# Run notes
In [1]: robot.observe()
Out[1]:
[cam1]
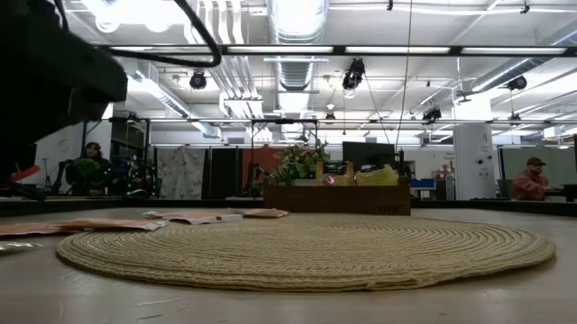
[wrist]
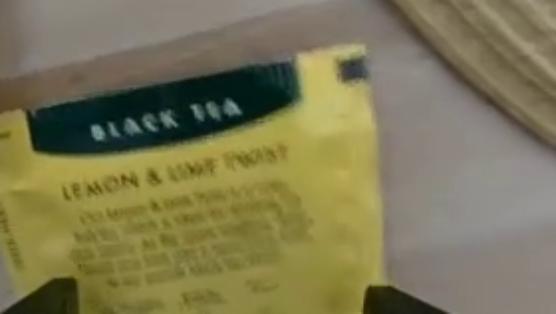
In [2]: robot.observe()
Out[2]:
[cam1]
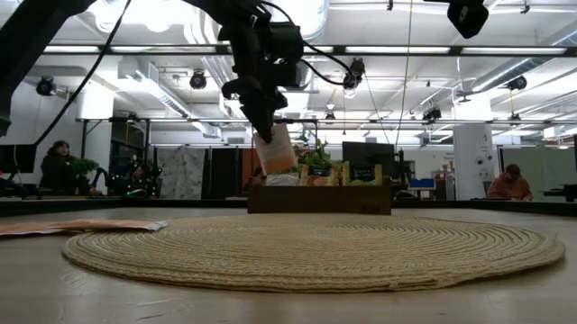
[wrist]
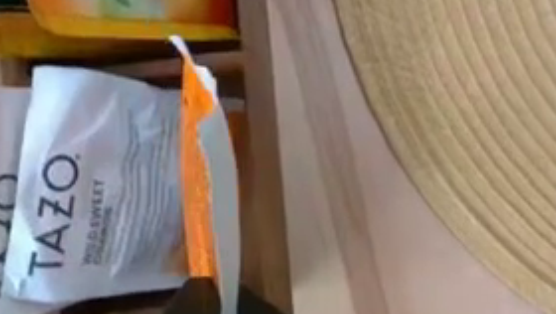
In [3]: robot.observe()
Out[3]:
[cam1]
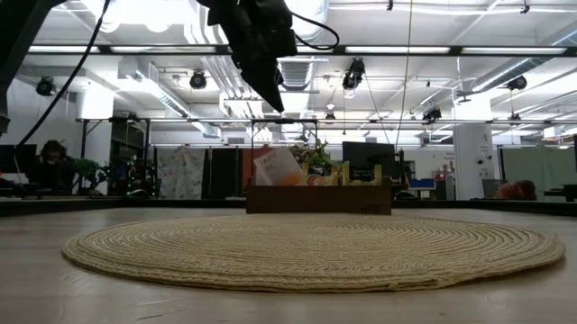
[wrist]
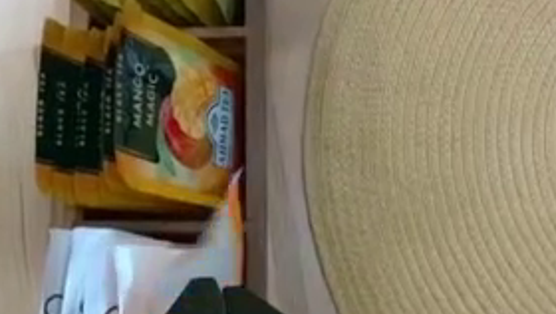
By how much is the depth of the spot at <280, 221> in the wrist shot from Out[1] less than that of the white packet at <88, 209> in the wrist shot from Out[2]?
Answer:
0.062 meters.
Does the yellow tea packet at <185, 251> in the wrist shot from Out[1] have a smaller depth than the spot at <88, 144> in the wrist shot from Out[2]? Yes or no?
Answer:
Yes.
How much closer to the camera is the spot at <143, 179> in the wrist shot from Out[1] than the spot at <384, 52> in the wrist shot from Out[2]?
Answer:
0.126 meters.
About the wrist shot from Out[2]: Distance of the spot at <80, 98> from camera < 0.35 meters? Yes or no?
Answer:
Yes.
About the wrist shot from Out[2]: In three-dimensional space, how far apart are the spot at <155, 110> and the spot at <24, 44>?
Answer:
Approx. 0.041 meters.
